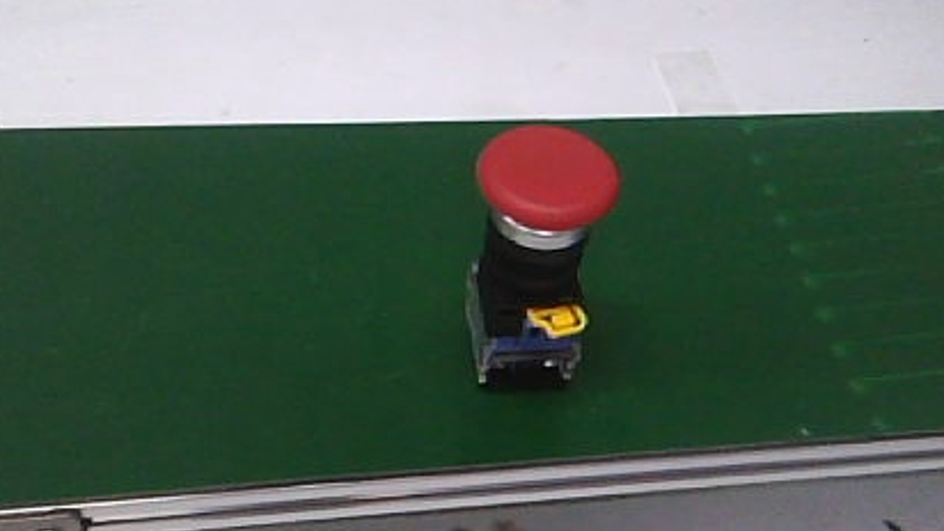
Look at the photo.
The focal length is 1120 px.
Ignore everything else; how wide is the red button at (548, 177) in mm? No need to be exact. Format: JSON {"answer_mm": 38}
